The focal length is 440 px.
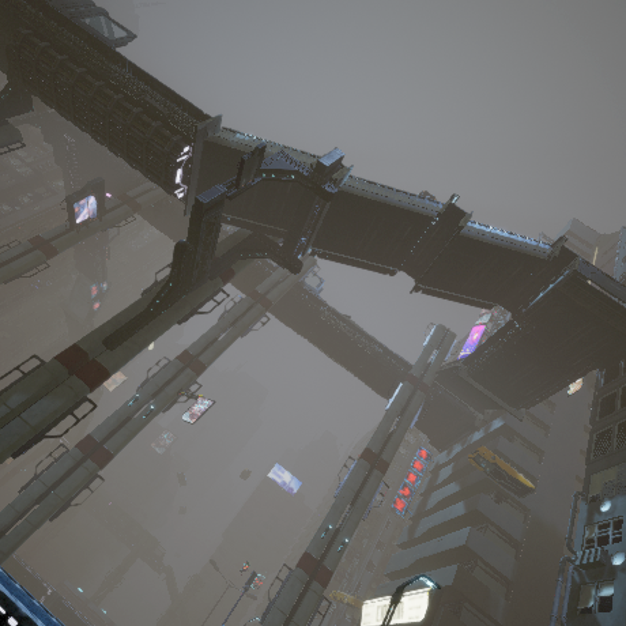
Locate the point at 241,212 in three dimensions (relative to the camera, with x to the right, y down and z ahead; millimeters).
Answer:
(-4206, -5786, 25559)

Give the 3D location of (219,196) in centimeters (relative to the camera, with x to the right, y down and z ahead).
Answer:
(-403, -497, 1884)

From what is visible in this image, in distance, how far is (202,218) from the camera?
18.7 m

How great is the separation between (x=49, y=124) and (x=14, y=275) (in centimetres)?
2281

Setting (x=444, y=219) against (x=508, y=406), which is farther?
(x=508, y=406)

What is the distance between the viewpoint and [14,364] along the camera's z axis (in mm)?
76373

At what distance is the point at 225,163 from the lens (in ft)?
76.0

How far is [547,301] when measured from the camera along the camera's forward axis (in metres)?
27.0

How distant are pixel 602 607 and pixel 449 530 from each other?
1914cm

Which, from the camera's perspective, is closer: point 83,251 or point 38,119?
point 38,119

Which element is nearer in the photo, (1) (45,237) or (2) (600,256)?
(1) (45,237)

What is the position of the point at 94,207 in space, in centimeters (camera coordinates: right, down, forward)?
(-1807, -867, 3571)

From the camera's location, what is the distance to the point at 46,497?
23.8 meters

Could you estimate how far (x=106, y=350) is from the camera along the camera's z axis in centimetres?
1912

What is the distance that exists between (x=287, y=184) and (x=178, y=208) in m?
24.1

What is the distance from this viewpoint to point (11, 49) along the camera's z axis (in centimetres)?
2371

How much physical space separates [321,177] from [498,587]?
95.4 feet

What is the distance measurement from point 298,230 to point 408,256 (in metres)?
7.44

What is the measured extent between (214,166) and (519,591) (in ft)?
109

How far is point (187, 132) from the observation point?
872 inches

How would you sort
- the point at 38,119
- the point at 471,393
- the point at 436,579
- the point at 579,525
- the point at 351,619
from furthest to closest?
1. the point at 351,619
2. the point at 38,119
3. the point at 471,393
4. the point at 436,579
5. the point at 579,525

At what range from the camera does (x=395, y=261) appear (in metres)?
27.4

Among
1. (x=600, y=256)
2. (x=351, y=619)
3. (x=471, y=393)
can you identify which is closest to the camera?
(x=471, y=393)
